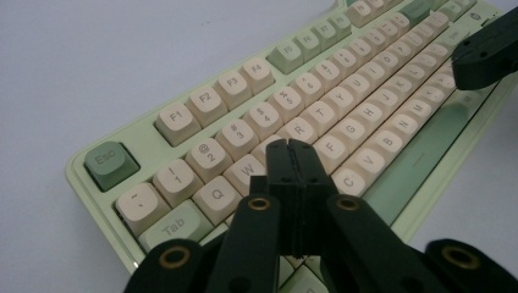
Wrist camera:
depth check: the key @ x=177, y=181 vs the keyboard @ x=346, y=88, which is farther keyboard
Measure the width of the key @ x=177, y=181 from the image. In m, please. 0.017
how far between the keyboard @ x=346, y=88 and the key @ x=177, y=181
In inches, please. 4.7
